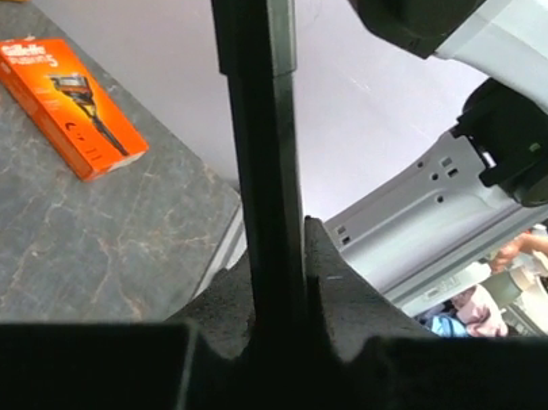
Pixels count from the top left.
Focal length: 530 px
> Rotate the picture 90 degrees clockwise: which edge, bottom or top, is the orange box seen at (41, 72) now closer to?
Options: bottom | top
top
> To turn away from the orange box seen at (41, 72), should the wrist camera pan right or left?
Options: right | left
right
